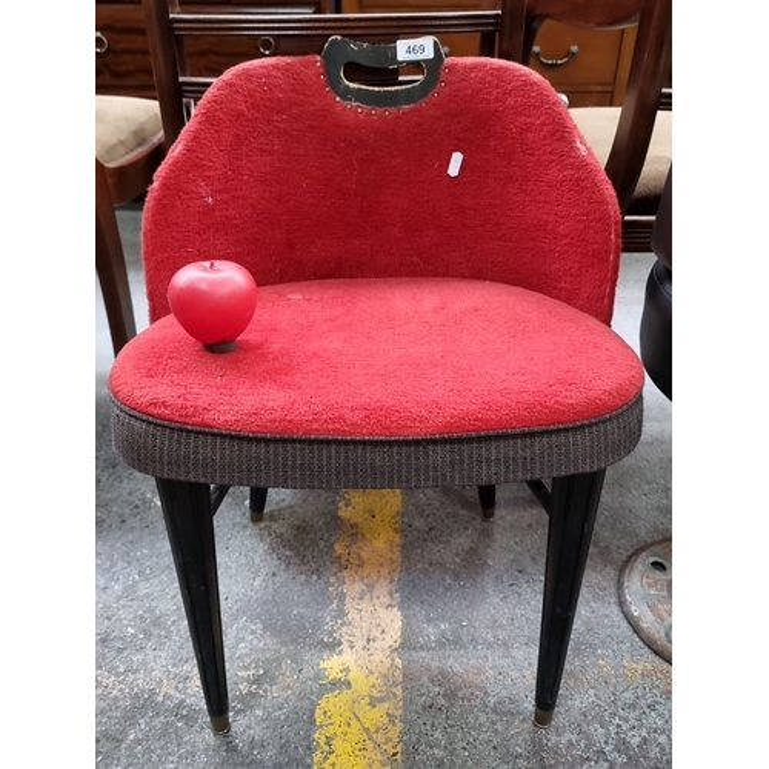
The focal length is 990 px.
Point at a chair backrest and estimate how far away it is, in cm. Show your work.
Location: (388, 185)
Edges: (157, 176), (614, 199)
Apparent size = √((614 − 157)² + (199 − 176)²) = 458 px
Physical size ≈ 49.1 cm
Distance = focal length × physical size / apparent size = 990 × 49.1 / 458 = 106.1 cm
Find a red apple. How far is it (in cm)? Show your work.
Location: (213, 302)
Edges: (191, 263), (236, 343)
Apparent size = √((236 − 191)² + (343 − 263)²) = 92 px
Physical size ≈ 8.0 cm
Distance = focal length × physical size / apparent size = 990 × 8.0 / 92 = 86.1 cm
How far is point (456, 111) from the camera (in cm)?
106.9
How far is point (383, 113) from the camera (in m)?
1.074
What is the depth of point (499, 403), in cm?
84.9
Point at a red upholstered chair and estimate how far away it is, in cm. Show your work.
Location: (380, 309)
Edges: (226, 728), (479, 63)
Apparent size = √((479 − 226)² + (728 − 63)²) = 712 px
Physical size ≈ 72.4 cm
Distance = focal length × physical size / apparent size = 990 × 72.4 / 712 = 100.7 cm
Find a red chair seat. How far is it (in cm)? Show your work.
Location: (386, 362)
Edges: (114, 371), (635, 357)
Apparent size = √((635 − 114)² + (371 − 357)²) = 521 px
Physical size ≈ 46.7 cm
Distance = focal length × physical size / apparent size = 990 × 46.7 / 521 = 88.7 cm
